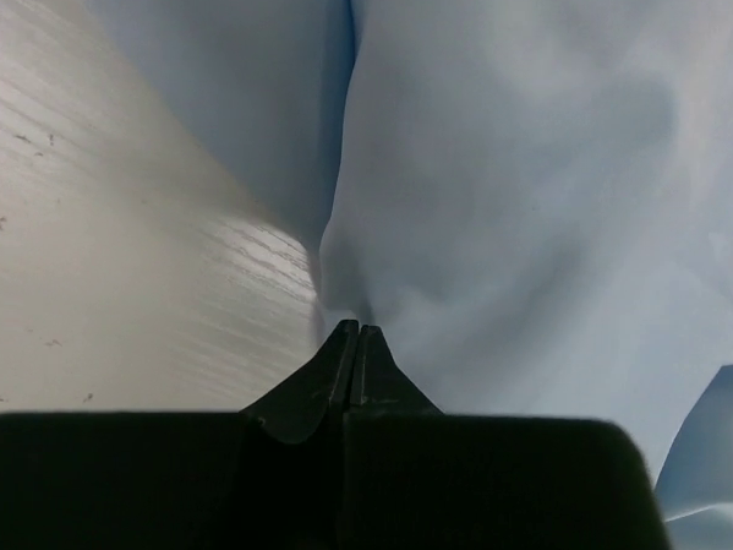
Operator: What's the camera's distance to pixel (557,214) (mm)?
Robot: It's 155 millimetres away.
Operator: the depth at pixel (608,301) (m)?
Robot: Around 0.180 metres.
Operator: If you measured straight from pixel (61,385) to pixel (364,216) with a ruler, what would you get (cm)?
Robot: Approximately 11.5 centimetres.
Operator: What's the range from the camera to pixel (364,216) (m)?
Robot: The camera is 0.142 metres from pixel (364,216).
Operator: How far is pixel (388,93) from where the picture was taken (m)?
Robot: The camera is 0.125 metres from pixel (388,93).
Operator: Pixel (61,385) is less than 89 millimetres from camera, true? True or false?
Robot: false
